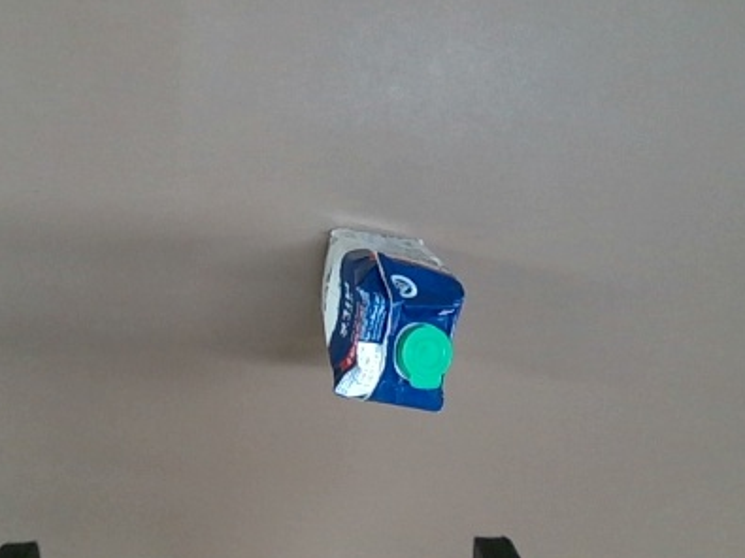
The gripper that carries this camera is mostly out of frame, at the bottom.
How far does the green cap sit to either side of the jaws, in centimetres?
8.0cm right
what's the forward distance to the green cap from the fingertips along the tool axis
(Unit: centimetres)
24.9cm
